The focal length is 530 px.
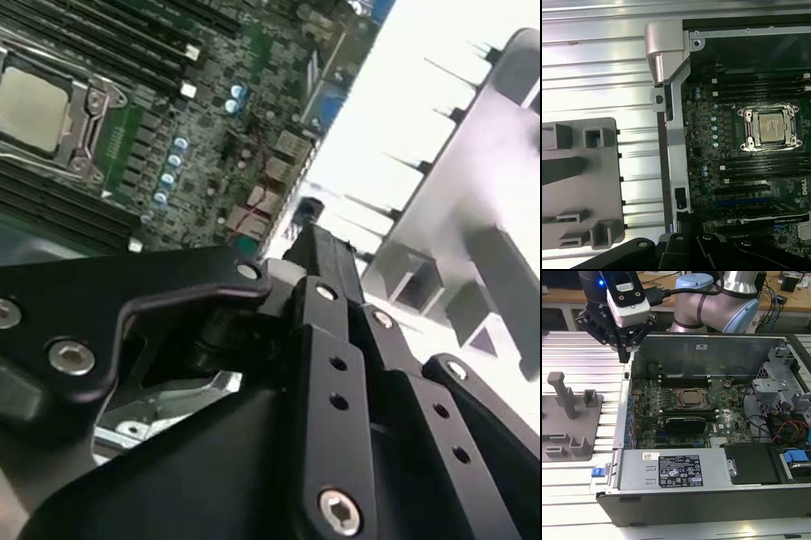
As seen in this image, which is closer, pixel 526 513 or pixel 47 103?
pixel 526 513

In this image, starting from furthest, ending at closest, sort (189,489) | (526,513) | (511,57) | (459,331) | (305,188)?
(459,331) > (511,57) > (305,188) > (526,513) > (189,489)

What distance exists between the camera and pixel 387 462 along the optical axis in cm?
8.7

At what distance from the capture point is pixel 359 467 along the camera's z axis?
0.072 metres

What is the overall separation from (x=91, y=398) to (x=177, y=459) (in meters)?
0.014

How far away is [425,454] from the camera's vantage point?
8.4 cm

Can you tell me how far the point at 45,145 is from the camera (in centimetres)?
34.0

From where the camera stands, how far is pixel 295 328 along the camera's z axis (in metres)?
0.108

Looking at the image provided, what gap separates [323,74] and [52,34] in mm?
188

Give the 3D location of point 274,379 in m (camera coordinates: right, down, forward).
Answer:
(0.001, 0.022, 0.103)

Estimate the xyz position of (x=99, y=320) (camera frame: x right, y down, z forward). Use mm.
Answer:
(-27, 8, 83)

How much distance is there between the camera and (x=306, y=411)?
0.258 ft

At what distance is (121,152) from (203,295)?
270mm

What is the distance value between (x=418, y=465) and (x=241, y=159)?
0.924 feet

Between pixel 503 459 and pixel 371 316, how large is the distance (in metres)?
0.043

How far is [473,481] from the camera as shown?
0.078 meters

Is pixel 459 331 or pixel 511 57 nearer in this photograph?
pixel 511 57

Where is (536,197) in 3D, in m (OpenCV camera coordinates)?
(0.185, -0.050, 0.357)

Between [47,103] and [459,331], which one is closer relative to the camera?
[47,103]

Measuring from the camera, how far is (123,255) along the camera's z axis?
0.101 meters

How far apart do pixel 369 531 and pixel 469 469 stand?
1.04 inches

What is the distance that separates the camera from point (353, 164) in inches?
7.32

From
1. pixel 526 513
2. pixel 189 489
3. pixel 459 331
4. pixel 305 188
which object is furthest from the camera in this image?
pixel 459 331
